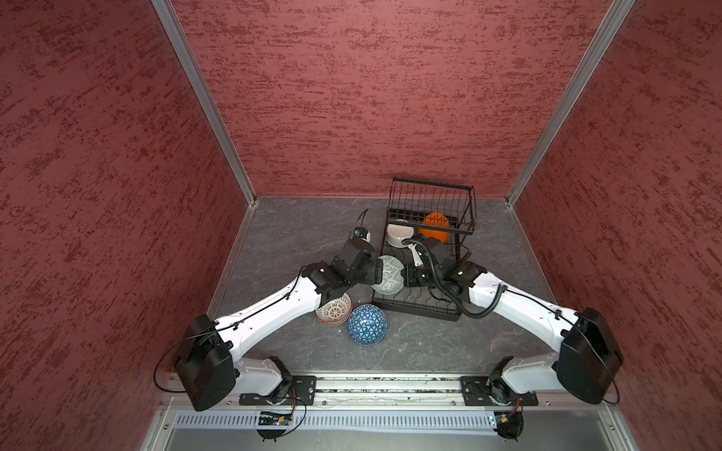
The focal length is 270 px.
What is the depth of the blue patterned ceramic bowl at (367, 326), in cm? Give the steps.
Endpoints: (353, 340), (381, 311)
True size ~ 11.9 cm
Size in pixels = sqrt((381 - 353)**2 + (340 - 311)**2) = 40 px
Distance = focal length * true size / size in pixels = 270 * 11.9 / 40 = 80.3 cm
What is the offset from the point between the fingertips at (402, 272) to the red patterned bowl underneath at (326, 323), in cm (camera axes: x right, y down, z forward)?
-22.8, 14.4, -3.2
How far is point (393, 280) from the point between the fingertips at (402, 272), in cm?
4.1
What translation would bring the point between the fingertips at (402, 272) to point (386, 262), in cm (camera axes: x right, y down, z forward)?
-4.8, -3.0, 2.0
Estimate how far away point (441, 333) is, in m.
0.861
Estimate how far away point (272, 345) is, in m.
0.833
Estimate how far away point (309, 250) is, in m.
1.061
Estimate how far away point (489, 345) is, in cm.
83.9
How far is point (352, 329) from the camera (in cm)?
81.6
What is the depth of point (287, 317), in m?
0.500
